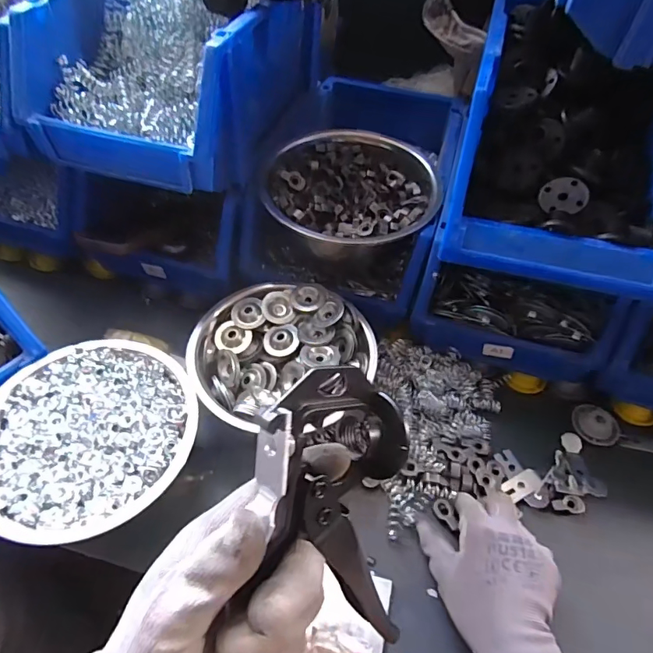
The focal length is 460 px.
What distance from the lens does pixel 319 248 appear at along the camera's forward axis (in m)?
0.515

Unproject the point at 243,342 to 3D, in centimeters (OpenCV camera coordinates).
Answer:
(-8.7, 1.7, 48.0)

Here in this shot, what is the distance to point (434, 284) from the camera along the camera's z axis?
1.569ft

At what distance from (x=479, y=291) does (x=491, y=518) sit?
0.227 meters

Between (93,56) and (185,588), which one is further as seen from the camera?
(93,56)

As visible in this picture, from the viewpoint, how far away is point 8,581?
58.2cm

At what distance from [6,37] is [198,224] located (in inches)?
10.81

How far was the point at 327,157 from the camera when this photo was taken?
1.845 feet

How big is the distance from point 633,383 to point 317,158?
422 mm

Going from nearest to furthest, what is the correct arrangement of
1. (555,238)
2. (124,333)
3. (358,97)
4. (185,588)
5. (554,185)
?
(185,588)
(555,238)
(554,185)
(124,333)
(358,97)

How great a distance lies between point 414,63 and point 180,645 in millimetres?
921

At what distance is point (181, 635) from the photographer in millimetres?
178

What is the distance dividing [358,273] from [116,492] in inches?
13.95

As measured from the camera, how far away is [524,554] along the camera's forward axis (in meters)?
0.353

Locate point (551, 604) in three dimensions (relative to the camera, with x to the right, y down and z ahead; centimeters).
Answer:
(17.4, 21.5, 35.0)

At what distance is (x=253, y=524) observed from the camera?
0.183 m

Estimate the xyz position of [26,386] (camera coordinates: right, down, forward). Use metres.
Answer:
(-0.277, 0.055, 0.419)

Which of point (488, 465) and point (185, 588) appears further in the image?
point (488, 465)

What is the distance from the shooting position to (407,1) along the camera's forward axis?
785mm

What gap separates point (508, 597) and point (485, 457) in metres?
0.151

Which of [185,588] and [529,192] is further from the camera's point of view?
[529,192]

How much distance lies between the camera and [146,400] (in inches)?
16.52

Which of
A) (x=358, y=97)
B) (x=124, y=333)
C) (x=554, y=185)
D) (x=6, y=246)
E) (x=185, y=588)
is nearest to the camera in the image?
(x=185, y=588)
